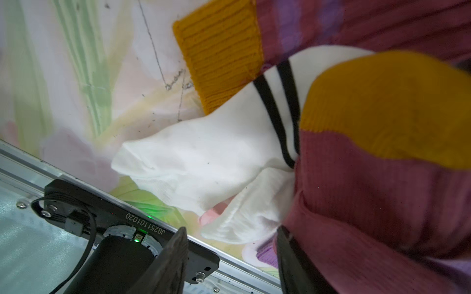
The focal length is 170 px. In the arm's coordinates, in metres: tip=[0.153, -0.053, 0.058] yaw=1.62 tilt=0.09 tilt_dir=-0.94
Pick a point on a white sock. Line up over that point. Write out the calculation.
White sock: pixel (204, 157)
Going straight down, the gripper lands at: (236, 179)
Offset right in the image ≈ -0.025 m
Offset up in the image ≈ 0.019 m
Image right, in the arm's axes = (cos(yaw), sin(yaw)) = (cos(1.62), sin(1.62)) = (-0.049, 0.999)
Image up, in the arm's axes = (-sin(yaw), cos(yaw)) = (-0.999, -0.049)
Move = offset right * image right + offset up * image up = -0.025 * (-0.049, 0.999) + 0.019 * (-0.999, -0.049) = (-0.018, -0.026) m
New position = tip + move = (0.153, -0.053) + (-0.018, -0.026) = (0.135, -0.079) m
Distance to move = sqrt((-0.018)^2 + (-0.026)^2) = 0.032 m
Lined up to begin with (within 0.02 m)? 0.032 >= 0.02, so no
